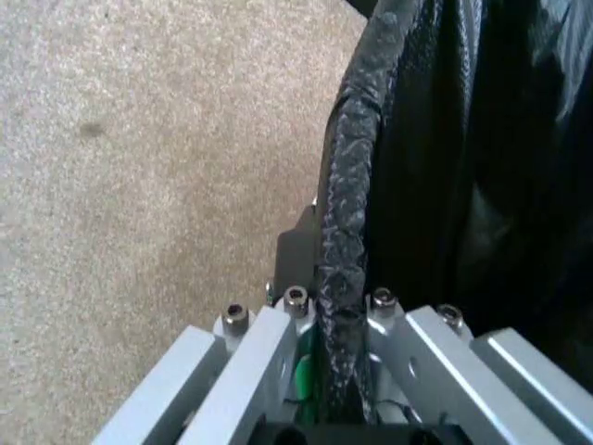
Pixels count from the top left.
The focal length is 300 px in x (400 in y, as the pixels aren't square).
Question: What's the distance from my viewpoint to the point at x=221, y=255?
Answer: approx. 31.2 cm

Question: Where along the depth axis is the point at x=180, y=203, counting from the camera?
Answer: approx. 30.6 cm

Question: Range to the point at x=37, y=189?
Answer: approx. 25.8 cm

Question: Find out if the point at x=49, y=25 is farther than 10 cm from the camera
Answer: yes

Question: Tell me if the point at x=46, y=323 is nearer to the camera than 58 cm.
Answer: yes

